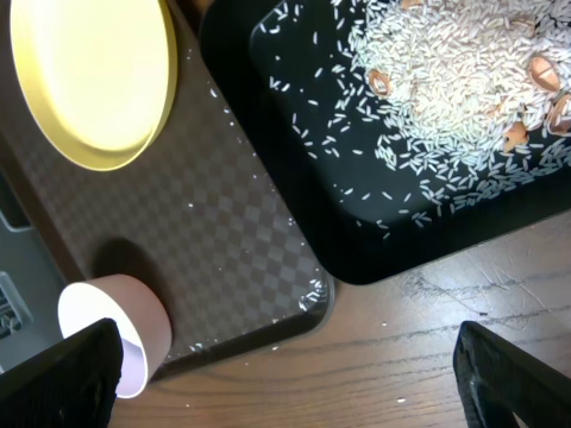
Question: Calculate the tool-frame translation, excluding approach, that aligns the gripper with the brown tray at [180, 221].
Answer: Left 8.9 cm and down 7.3 cm.

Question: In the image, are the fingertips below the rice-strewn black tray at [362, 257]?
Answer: Yep.

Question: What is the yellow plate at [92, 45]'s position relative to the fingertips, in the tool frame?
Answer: Left 16.0 cm, up 6.5 cm and forward 27.4 cm.

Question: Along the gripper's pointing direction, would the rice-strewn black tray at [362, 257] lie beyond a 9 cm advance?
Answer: Yep.

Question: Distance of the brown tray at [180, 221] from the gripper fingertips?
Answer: 25.2 cm.

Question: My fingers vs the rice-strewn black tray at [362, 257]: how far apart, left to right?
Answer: Right 5.0 cm.

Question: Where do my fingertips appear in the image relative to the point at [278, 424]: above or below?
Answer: Above.

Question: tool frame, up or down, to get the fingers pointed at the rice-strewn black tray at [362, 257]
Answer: Down.

